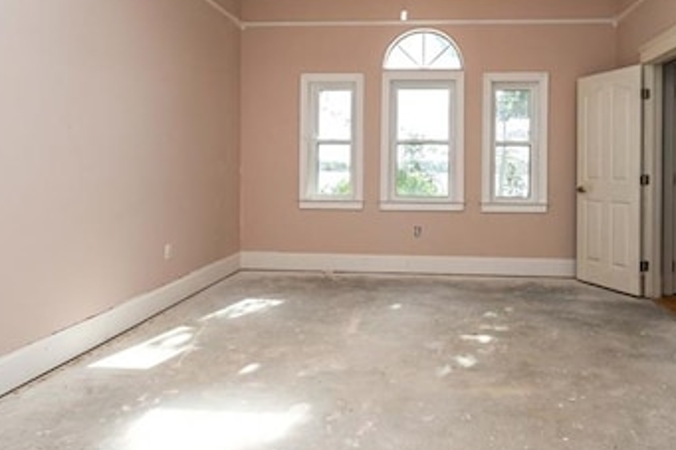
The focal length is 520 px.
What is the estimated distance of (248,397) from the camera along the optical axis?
270cm

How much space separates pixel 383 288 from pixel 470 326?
1274 millimetres

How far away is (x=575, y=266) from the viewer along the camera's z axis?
509 cm

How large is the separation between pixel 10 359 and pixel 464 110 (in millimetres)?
4189

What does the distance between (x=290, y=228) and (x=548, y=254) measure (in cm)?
274

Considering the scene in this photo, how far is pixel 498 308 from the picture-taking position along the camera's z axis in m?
4.10

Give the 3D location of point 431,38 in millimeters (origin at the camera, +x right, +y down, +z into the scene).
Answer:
(1010, -1992, 5212)

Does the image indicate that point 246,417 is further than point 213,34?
No

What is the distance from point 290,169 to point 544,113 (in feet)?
9.01

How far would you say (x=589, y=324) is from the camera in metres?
3.65

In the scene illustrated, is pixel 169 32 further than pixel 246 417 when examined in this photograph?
Yes

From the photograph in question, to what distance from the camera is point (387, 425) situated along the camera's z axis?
236cm

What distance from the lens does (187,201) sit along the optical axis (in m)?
4.62

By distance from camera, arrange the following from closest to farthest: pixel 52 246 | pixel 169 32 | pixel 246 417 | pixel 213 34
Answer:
pixel 246 417 < pixel 52 246 < pixel 169 32 < pixel 213 34

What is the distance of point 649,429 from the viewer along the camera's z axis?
2200mm

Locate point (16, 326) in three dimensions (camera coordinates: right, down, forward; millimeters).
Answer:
(-1592, 485, 2909)

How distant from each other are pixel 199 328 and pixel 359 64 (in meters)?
3.09

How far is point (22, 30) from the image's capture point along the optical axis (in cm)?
279

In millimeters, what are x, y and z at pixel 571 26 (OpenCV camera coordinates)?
(2430, -2053, 4880)

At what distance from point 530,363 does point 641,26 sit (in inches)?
127

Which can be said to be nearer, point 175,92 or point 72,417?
point 72,417

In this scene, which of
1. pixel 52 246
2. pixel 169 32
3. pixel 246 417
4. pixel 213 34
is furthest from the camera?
pixel 213 34

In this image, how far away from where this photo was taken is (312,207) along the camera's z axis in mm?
5620
